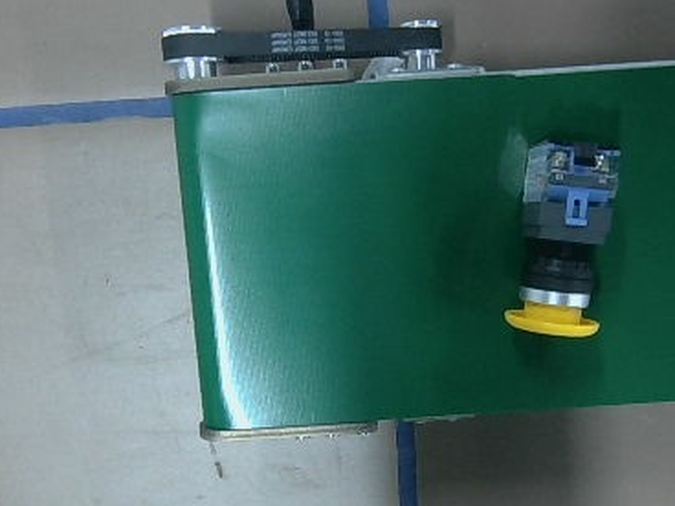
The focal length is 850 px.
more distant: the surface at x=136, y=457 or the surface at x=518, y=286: The surface at x=136, y=457.
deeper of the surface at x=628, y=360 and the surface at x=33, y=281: The surface at x=33, y=281.
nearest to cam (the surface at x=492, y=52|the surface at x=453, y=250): The surface at x=453, y=250.
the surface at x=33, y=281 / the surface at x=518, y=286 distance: 25.0 cm.
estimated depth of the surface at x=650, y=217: 36.9 cm.
